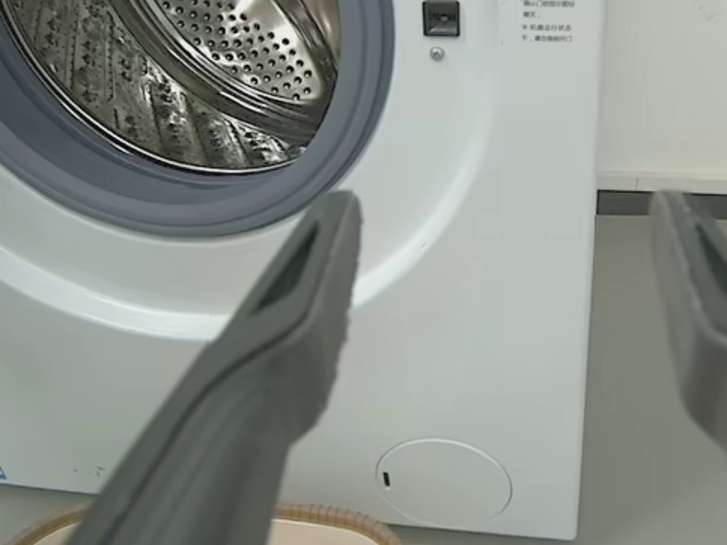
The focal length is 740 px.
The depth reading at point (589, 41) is 40.1 cm.
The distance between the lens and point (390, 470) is 65.6 cm.
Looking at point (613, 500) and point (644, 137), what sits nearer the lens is point (613, 500).
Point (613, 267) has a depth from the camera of 101.0 cm.
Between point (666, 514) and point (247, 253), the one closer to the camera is point (247, 253).
